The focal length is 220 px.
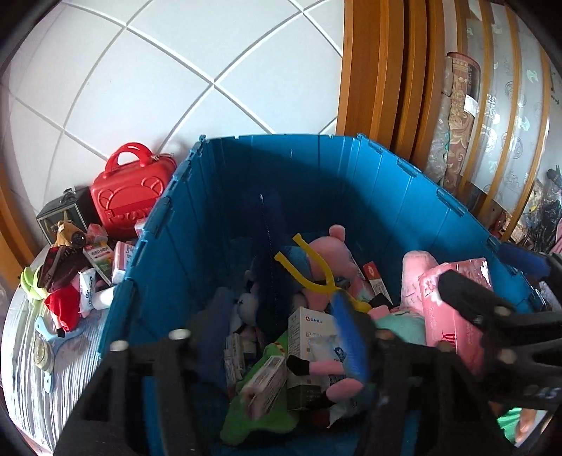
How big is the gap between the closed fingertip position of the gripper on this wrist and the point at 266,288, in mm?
195

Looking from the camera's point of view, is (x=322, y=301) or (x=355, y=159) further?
(x=355, y=159)

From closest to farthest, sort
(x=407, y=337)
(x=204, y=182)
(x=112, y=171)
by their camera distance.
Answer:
(x=407, y=337), (x=204, y=182), (x=112, y=171)

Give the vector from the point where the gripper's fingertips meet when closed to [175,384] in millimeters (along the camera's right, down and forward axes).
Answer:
(-32, 11, -81)

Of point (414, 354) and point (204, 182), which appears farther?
point (204, 182)

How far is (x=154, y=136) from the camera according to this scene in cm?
56.1

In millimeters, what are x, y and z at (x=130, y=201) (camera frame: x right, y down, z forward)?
(-425, -103, 499)

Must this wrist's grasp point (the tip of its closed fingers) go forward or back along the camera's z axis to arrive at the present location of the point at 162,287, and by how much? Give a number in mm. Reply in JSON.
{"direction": "forward", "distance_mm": 32}

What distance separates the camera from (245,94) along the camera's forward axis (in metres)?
0.57

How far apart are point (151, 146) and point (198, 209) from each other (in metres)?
0.48

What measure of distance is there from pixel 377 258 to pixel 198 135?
2.087ft

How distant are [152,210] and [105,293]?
0.36 metres

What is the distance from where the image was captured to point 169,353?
0.06 m

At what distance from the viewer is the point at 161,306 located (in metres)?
0.15

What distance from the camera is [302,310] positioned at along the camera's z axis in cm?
26.9

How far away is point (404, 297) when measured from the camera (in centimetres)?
20.9

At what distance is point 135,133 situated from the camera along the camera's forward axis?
1.725 feet

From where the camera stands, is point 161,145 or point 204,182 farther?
point 161,145

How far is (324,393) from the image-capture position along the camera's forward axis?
17.1 cm

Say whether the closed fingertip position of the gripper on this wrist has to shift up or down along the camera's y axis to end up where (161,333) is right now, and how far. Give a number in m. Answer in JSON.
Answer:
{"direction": "down", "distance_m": 0.040}

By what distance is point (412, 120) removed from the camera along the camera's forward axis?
63.0 cm

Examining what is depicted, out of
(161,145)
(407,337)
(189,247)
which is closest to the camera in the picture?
(407,337)

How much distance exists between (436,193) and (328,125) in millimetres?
585

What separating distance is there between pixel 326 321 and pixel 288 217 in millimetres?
352

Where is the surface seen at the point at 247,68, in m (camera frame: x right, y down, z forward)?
(-0.103, -0.529, 0.517)

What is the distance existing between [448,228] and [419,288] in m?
0.13

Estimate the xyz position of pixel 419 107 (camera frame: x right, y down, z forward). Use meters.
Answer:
(0.544, -0.509, 0.594)
